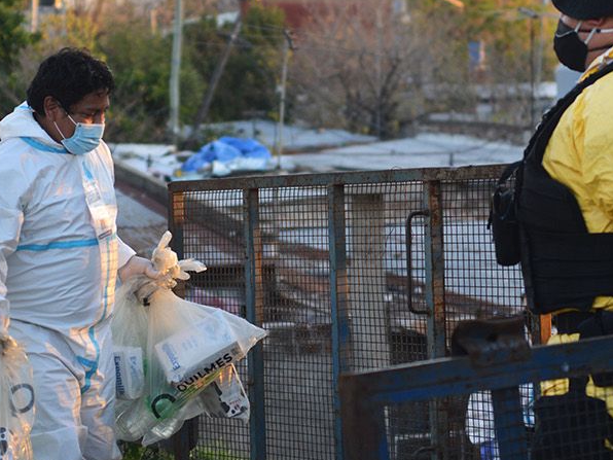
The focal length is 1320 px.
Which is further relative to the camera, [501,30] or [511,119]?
[501,30]

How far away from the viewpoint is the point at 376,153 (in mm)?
32473

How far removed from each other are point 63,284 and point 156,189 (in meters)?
14.7

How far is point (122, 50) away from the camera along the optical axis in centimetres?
4499

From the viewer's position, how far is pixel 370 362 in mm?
4815

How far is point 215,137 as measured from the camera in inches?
1490

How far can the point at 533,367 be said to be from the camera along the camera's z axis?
10.0 ft

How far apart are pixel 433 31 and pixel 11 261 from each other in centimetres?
5371

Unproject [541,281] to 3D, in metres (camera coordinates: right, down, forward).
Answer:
(0.63, 0.14, 3.62)

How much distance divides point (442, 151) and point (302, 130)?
12.3 meters

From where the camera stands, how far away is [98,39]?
46.4 meters

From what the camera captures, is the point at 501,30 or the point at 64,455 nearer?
the point at 64,455

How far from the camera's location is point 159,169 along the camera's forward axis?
27197mm

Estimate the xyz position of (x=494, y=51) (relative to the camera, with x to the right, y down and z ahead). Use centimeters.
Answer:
(803, -765, 5762)

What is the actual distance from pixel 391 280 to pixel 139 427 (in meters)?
1.08

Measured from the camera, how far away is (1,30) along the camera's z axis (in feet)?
119

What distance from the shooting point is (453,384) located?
2.96 meters

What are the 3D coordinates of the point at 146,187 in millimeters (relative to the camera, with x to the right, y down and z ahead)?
(-2352, -621, 19365)

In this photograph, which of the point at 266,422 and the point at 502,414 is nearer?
the point at 502,414

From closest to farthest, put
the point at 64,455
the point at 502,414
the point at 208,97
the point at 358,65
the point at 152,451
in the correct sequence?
the point at 502,414 < the point at 64,455 < the point at 152,451 < the point at 208,97 < the point at 358,65

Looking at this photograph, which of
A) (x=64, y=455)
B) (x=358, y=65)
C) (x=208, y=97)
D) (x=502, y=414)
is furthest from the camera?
(x=358, y=65)

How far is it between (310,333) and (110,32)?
1746 inches

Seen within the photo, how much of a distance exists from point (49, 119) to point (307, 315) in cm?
122
